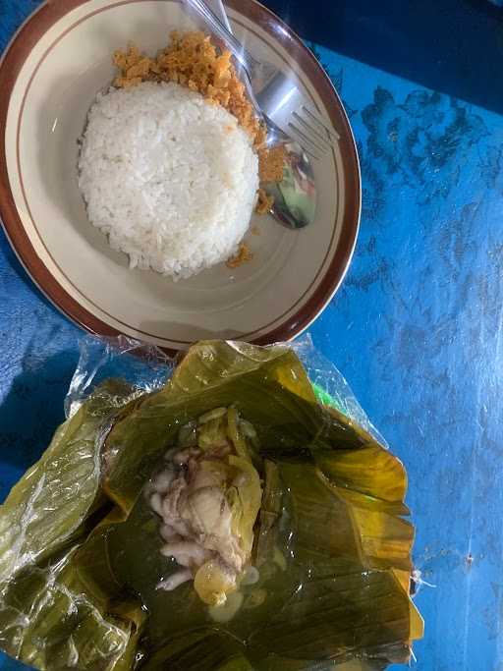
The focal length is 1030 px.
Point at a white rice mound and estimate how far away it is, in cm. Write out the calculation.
Pixel: (167, 178)
Edge pixels: (114, 89), (218, 262)
Size in pixels = √((218 - 114)² + (262 - 89)²) = 202 px
Physical size ≈ 12.5 cm
Distance = focal length × physical size / size in pixels = 1030 × 12.5 / 202 = 63.7 cm
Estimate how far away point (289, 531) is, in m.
0.581
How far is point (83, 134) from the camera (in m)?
0.625
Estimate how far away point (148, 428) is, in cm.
56.7
